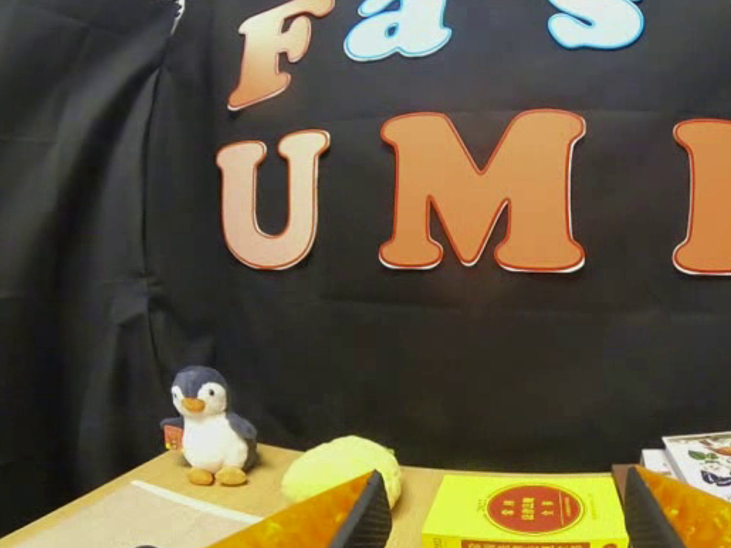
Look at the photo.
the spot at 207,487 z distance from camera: 0.67 meters
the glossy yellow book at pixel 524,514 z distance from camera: 0.49 meters
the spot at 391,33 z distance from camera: 0.82 meters
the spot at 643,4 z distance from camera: 0.60 meters
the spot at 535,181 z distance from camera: 0.71 meters
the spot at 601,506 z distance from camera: 0.47 meters
